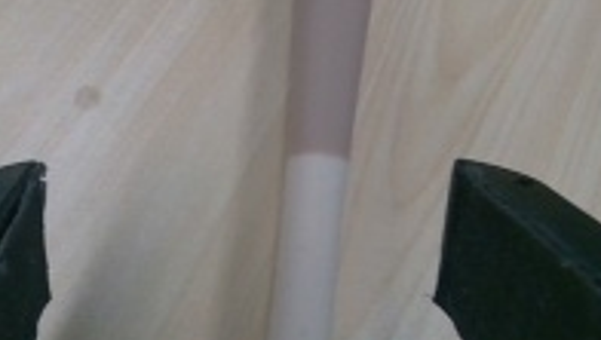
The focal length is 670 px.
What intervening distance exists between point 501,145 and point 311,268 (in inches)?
2.81

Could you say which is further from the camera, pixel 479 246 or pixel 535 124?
pixel 535 124

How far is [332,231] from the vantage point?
0.545 feet

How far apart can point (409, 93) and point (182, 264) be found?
0.269 ft

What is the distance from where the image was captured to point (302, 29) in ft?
0.602

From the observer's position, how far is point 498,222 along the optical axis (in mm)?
91

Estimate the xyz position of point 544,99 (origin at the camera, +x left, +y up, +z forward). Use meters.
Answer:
(-0.069, 0.021, 0.209)

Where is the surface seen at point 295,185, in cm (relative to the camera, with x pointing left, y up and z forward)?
(0.2, -0.4, 16.7)

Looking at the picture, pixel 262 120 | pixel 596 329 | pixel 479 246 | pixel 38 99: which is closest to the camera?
pixel 596 329

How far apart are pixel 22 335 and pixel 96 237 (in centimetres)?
6.6

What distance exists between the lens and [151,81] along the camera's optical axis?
16.7 centimetres

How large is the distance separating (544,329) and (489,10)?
5.93 inches

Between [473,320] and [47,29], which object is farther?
[47,29]

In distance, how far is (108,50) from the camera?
0.542 ft

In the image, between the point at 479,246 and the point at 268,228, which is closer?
the point at 479,246

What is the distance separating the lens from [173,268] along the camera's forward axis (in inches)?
6.00

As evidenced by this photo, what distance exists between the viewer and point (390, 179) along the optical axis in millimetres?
182

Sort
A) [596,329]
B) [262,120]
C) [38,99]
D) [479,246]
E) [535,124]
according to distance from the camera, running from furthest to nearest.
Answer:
[535,124], [262,120], [38,99], [479,246], [596,329]

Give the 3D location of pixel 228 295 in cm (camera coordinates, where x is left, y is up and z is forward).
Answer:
(1.7, -2.9, 15.5)

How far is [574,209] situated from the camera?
90 mm

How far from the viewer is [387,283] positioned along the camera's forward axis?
6.73 inches

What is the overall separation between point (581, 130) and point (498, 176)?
12.4 cm

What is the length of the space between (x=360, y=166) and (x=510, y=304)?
0.093 m
